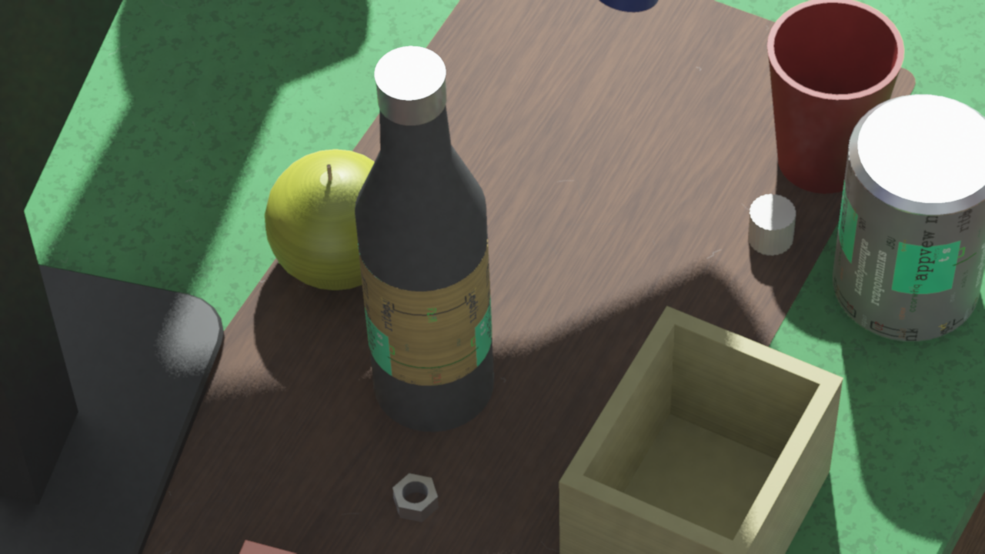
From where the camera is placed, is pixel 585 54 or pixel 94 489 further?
pixel 585 54

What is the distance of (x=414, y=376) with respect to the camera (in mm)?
1256

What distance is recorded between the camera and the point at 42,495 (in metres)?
1.26

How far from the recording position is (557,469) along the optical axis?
127.7cm

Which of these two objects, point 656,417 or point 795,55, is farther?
point 795,55

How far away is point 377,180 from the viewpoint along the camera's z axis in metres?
1.17

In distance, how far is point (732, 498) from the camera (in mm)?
1261

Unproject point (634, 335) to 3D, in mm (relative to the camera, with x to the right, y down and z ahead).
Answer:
(71, 29, 1324)

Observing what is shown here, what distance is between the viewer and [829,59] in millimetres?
1367

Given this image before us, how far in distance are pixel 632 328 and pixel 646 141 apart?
0.12m

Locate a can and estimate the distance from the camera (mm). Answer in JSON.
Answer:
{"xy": [913, 218], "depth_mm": 1236}

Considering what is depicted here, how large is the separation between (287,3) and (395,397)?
290 millimetres

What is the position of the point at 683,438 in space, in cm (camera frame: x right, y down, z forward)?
(9.3, 7.8, 128.3)

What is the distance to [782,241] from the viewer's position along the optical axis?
1.34m

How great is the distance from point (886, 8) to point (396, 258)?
0.40m

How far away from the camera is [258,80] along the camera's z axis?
143.4 centimetres

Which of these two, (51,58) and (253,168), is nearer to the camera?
(51,58)

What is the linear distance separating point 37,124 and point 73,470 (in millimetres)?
169

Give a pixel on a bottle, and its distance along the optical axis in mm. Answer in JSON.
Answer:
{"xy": [424, 255], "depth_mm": 1181}
